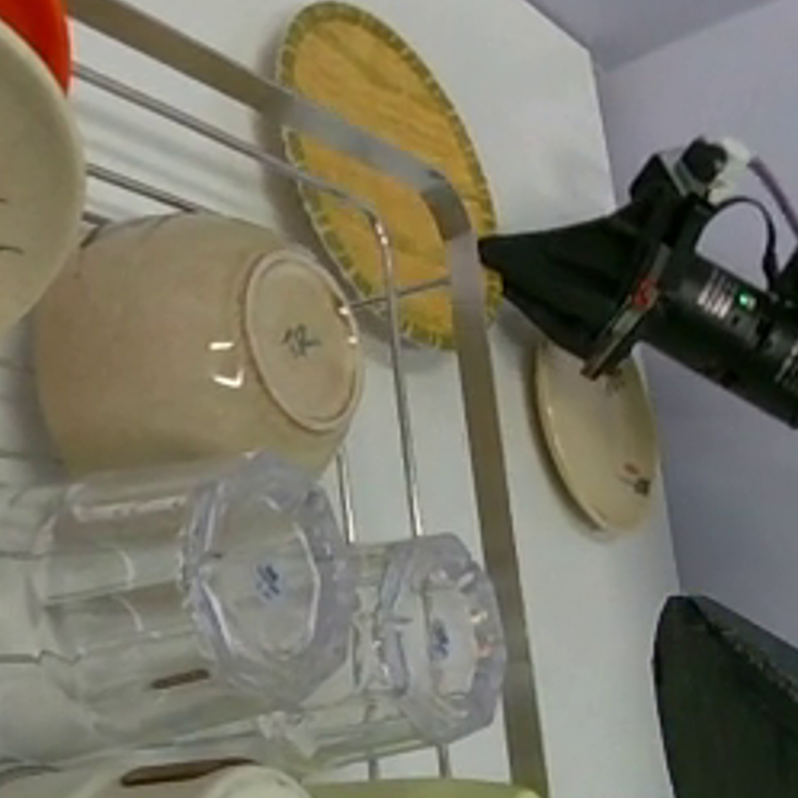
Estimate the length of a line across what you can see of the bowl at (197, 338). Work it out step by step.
Physical size ≈ 10.5 cm
Opposite edges: (37, 345), (357, 341)
Size in the image = √((357 - 37)² + (345 - 341)²) = 320 px
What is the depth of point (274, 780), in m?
0.313
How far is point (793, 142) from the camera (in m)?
0.883
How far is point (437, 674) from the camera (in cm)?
38.5
